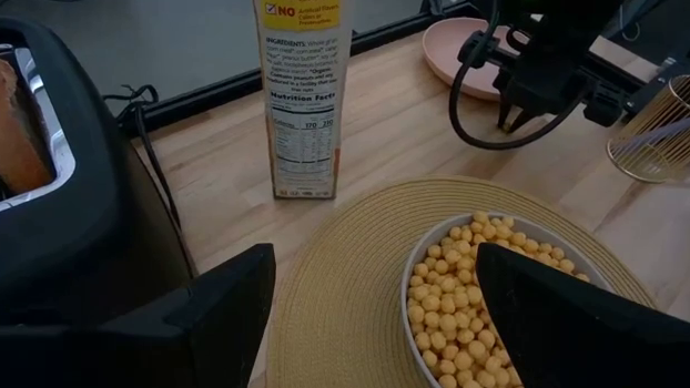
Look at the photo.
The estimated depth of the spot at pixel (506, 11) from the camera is 0.32 m.
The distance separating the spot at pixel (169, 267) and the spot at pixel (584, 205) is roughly 0.43 m.
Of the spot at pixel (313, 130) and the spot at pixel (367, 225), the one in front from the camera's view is the spot at pixel (313, 130).
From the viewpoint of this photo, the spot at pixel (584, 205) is 0.41 m away.
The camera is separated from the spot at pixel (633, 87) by 0.54 m.
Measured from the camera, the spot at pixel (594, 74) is 0.56 m away.
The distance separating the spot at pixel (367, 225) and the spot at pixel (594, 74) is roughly 0.47 m.
